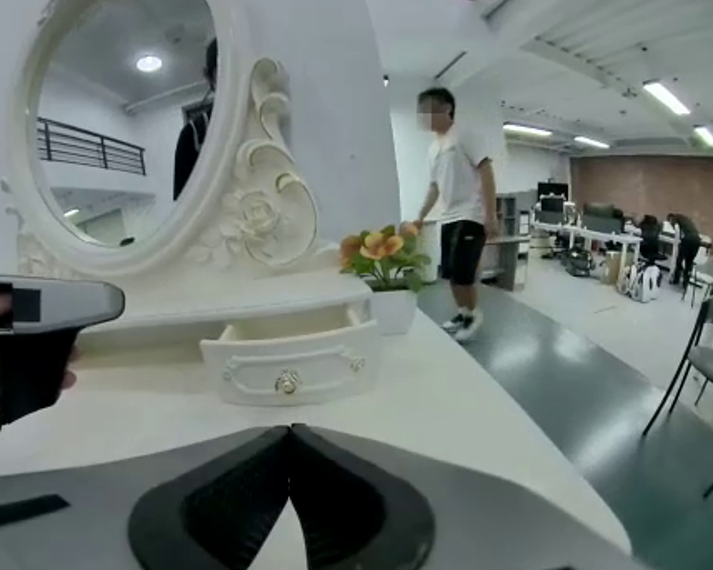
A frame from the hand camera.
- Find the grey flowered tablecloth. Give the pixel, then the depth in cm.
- Grey flowered tablecloth not visible
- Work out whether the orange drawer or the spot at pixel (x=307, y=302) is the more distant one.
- Not found
- Next: the drawer or the spot at pixel (x=490, y=260), which is closer to the camera?
- The drawer
- How much distance separates the camera from the spot at pixel (x=383, y=304)?
- About 33.9 cm
- Camera-to-spot at pixel (x=430, y=354) range?
- About 31.0 cm
